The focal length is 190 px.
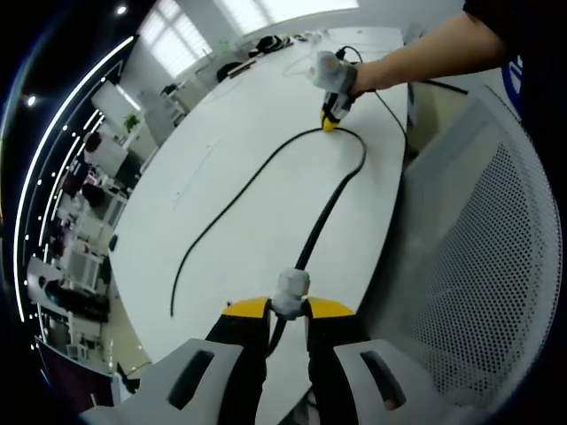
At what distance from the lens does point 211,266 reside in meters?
0.371

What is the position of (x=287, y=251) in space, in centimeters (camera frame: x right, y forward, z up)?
(0.3, 32.4, -6.6)

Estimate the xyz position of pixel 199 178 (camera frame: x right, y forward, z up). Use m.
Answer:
(-0.269, 0.534, 0.109)

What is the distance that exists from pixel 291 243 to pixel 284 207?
75 mm

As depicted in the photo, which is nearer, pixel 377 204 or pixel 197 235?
pixel 377 204

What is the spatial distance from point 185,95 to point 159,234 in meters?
3.199

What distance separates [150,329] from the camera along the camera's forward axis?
35.8 cm

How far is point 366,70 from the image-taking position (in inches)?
9.28

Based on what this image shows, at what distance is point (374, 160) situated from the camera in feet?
1.095

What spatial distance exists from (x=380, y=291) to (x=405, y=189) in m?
0.181

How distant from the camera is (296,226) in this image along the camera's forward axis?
0.338m

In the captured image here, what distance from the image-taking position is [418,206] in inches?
9.03

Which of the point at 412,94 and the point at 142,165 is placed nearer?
the point at 412,94

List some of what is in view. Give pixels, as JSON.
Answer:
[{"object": "black cable", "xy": [334, 197]}, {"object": "white cable gland", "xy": [291, 290]}]

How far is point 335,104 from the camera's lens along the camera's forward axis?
1.067 feet

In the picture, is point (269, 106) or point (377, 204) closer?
point (377, 204)

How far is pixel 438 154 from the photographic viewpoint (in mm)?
189

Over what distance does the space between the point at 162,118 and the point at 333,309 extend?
1.530 meters
